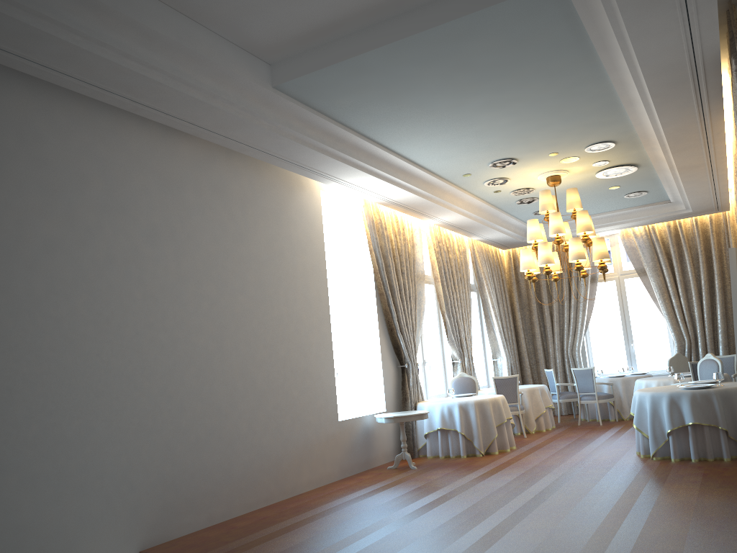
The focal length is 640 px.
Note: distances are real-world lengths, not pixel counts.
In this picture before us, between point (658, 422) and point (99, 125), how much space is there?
7273mm

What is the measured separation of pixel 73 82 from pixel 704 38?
18.1 feet

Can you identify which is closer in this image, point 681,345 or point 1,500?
point 1,500

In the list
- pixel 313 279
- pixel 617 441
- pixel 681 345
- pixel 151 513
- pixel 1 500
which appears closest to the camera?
pixel 1 500

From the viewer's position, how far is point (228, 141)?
706 centimetres

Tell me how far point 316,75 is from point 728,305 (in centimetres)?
1119

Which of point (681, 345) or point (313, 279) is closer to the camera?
point (313, 279)

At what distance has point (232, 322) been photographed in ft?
23.7

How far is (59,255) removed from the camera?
5.47 m

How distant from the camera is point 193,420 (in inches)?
256

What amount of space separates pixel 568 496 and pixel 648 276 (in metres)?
9.08

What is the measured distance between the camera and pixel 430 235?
12454 millimetres

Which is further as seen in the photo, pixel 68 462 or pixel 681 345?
pixel 681 345

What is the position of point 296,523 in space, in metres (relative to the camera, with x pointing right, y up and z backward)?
(-0.71, -2.43, -6.26)

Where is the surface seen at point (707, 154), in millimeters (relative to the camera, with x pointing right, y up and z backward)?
(4885, 1760, -9207)

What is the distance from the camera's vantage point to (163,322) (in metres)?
6.35

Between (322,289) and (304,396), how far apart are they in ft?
5.09

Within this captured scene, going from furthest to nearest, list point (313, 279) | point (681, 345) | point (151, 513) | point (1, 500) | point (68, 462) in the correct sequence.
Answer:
point (681, 345) > point (313, 279) > point (151, 513) > point (68, 462) > point (1, 500)

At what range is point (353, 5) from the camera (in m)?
5.55

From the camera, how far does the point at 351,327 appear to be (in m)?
10.4

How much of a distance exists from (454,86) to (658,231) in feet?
30.4

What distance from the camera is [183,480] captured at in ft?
20.6

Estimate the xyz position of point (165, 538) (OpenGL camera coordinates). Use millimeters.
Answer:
(-1903, -2458, -5996)
